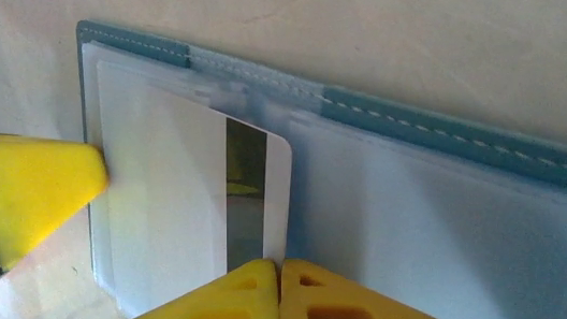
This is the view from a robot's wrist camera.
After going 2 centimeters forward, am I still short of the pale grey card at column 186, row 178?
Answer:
Yes.
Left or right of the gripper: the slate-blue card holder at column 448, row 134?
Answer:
For the slate-blue card holder at column 448, row 134, it's right.
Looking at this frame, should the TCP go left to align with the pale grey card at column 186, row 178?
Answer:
Yes.
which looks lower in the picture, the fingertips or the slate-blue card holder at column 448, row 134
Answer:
In the picture, the fingertips appear lower than the slate-blue card holder at column 448, row 134.
